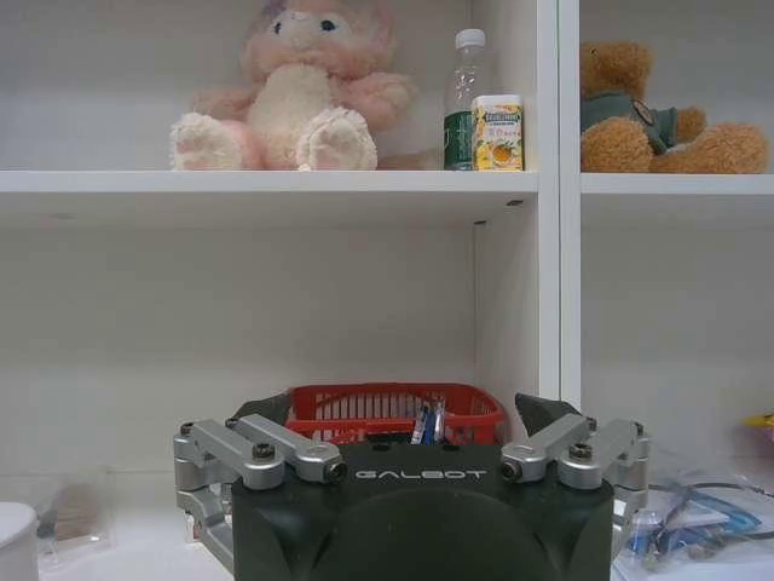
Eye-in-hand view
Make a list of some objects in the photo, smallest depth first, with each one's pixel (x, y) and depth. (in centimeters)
brown teddy bear: [621, 133]; 42.3 cm
clear plastic bag: [693, 515]; 43.3 cm
yellow candy box: [498, 120]; 44.1 cm
clear plastic bag: [74, 516]; 47.9 cm
clear plastic bottle: [467, 82]; 50.5 cm
pink plush toy: [316, 69]; 52.4 cm
red plastic basket: [338, 414]; 63.0 cm

